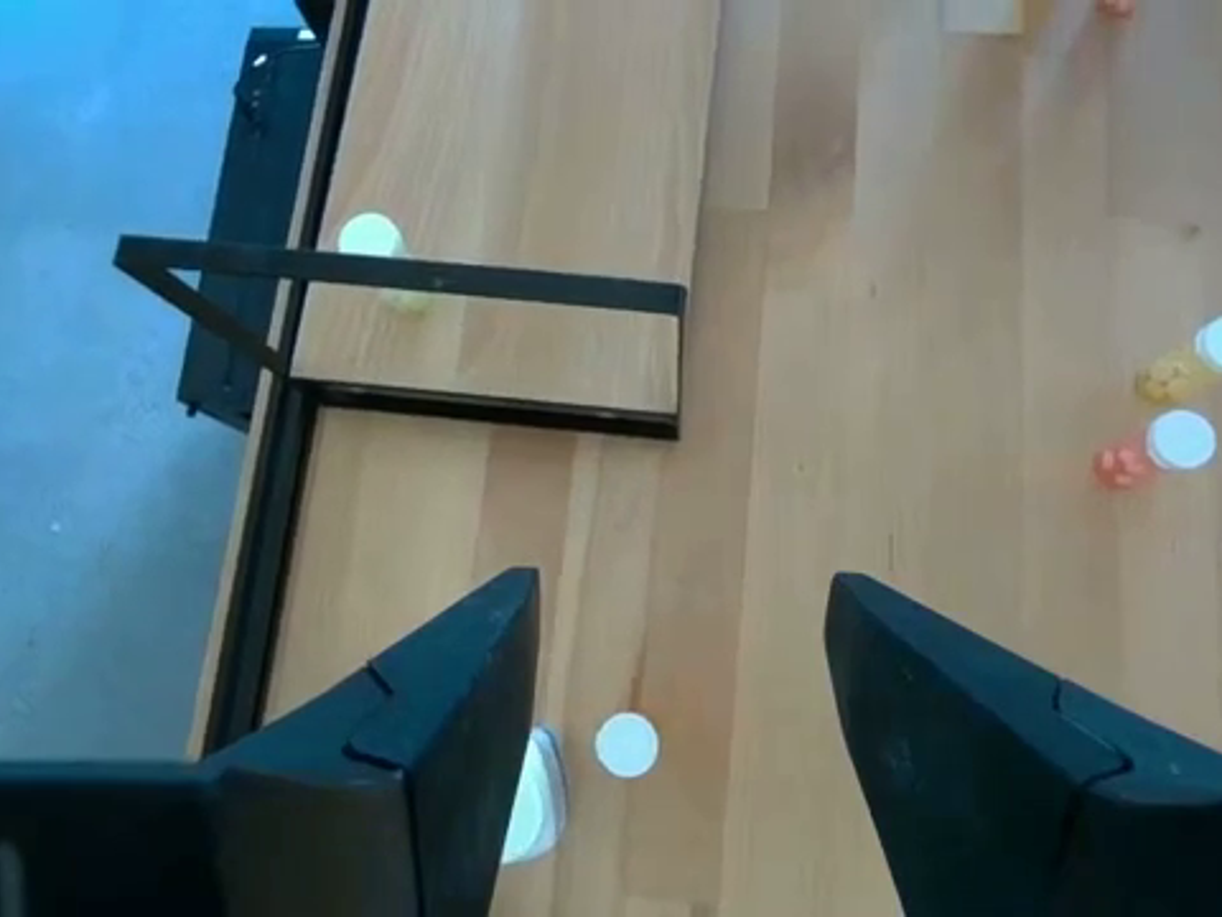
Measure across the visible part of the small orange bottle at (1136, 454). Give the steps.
Physical size ≈ 6.3 cm
Edge pixels: (1092, 468), (1213, 430)
Size in pixels = √((1213 − 1092)² + (468 − 430)²) = 127 px
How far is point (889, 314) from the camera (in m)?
0.458
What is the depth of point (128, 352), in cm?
132.5
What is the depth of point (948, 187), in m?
0.474
